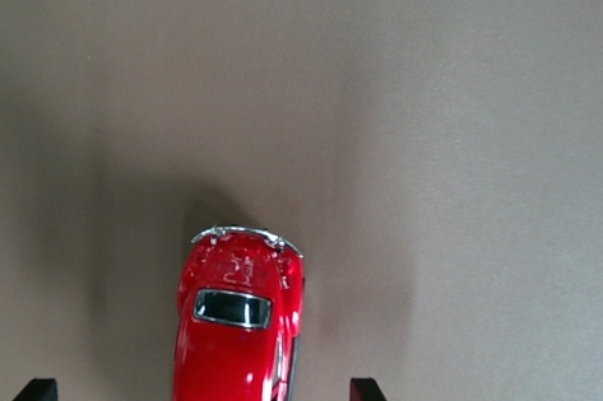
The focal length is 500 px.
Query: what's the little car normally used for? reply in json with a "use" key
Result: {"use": "playing with or displaying as a model"}
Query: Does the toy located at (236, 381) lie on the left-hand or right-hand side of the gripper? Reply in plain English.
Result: I'm going with right.
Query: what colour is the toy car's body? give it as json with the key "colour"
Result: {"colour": "red"}
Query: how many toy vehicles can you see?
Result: just one
